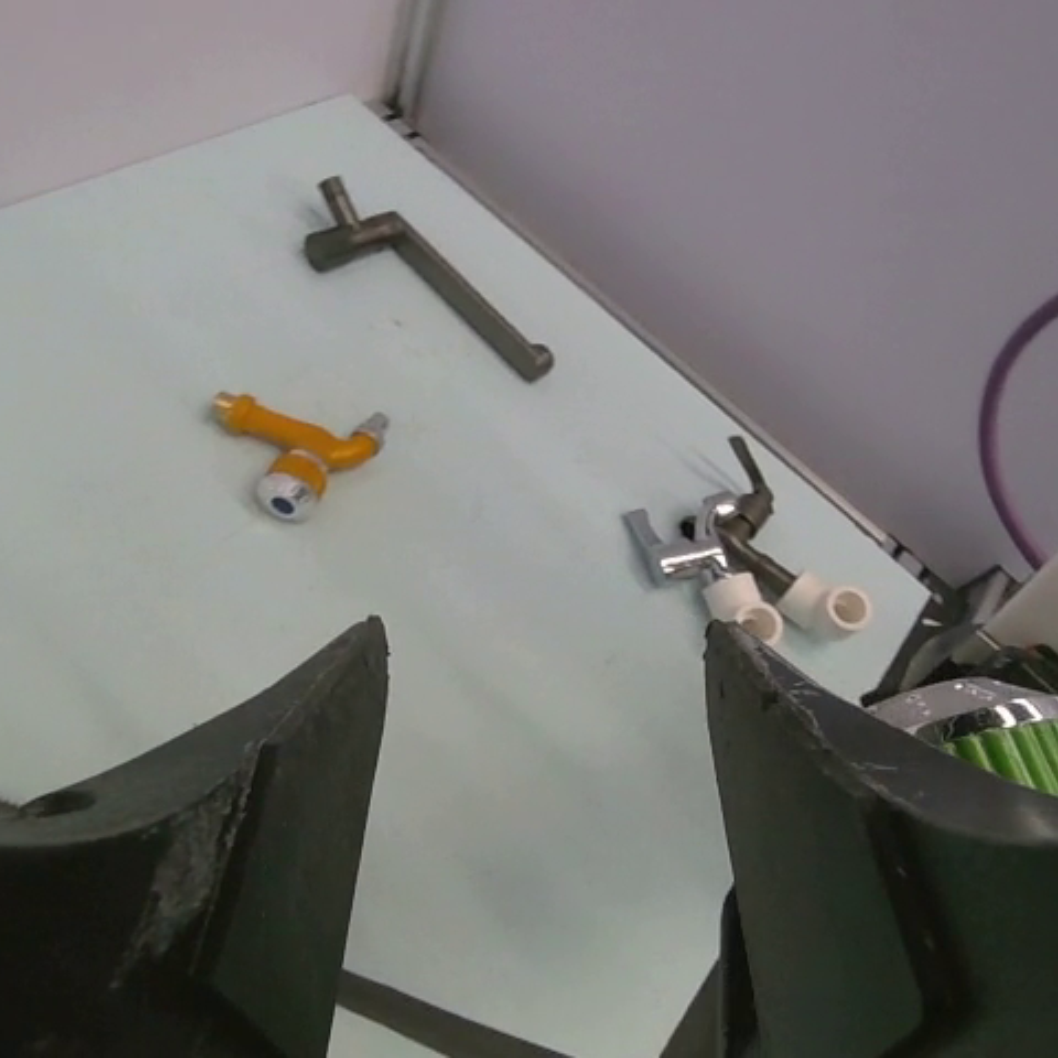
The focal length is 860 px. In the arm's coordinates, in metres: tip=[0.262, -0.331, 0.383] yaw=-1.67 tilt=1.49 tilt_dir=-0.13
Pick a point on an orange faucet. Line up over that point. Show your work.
Orange faucet: pixel (289, 490)
Going straight down, the gripper lands at: (321, 961)
Offset right in the picture ≈ -0.060 m
Offset up in the picture ≈ 0.261 m
Picture right, in the arm's axes = (cos(yaw), sin(yaw)) = (cos(-1.67), sin(-1.67)) = (-0.099, -0.995)
Picture up, in the arm's axes = (-sin(yaw), cos(yaw)) = (0.995, -0.099)
Move = offset right × picture right + offset up × picture up = -0.060 × (-0.099, -0.995) + 0.261 × (0.995, -0.099) = (0.266, 0.034) m
Target = tip + move = (0.262, -0.331) + (0.266, 0.034) = (0.528, -0.297) m
Distance to move = √(0.266² + 0.034²) = 0.268 m
Already lined up (within 0.02 m)? 0.268 ≥ 0.02, so no
